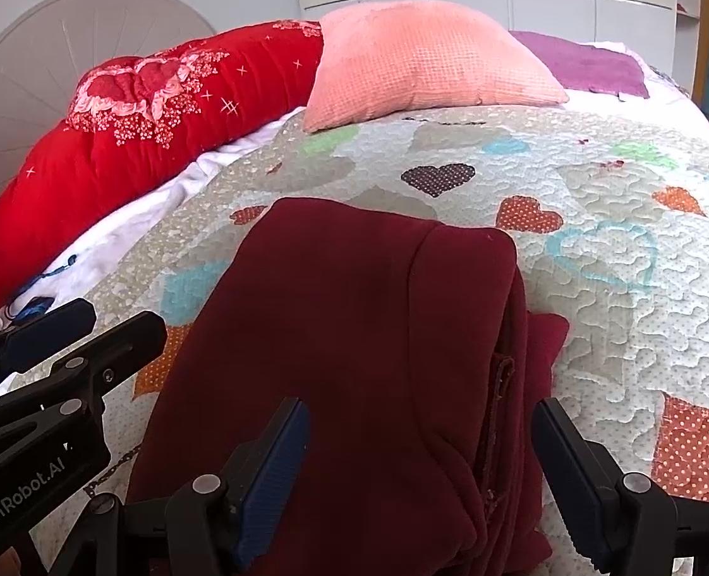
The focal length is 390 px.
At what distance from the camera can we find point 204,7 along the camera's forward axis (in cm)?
143.1

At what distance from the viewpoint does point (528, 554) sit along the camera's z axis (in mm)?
124

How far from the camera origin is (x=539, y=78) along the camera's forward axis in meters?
0.487

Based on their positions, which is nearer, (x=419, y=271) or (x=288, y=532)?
(x=288, y=532)

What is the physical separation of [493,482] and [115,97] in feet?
2.381

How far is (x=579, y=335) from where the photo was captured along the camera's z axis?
0.708ft

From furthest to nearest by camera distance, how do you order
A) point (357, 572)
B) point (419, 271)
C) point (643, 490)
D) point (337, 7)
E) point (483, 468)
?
point (337, 7) → point (419, 271) → point (483, 468) → point (357, 572) → point (643, 490)

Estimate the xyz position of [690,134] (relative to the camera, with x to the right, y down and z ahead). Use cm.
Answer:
(50.2, -25.0, 39.6)

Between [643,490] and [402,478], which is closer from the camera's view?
[643,490]

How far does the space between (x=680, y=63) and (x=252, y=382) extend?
104.61 inches

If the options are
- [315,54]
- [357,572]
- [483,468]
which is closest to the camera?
[357,572]

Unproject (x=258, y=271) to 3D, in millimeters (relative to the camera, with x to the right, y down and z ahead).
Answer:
(-57, -10, 226)

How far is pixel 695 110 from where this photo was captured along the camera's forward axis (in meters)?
0.489

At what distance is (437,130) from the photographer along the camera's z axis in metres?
0.483

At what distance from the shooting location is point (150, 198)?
557 millimetres

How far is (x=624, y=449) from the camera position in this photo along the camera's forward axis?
0.151 meters

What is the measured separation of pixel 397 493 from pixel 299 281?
125mm

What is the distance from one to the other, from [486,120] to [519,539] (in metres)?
0.518

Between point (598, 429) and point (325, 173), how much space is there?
40.2 centimetres

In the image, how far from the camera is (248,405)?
0.551 ft

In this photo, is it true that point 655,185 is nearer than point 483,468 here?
No

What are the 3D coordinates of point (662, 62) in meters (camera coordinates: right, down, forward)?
(1.471, -1.179, 1.242)

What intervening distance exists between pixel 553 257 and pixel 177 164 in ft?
1.905
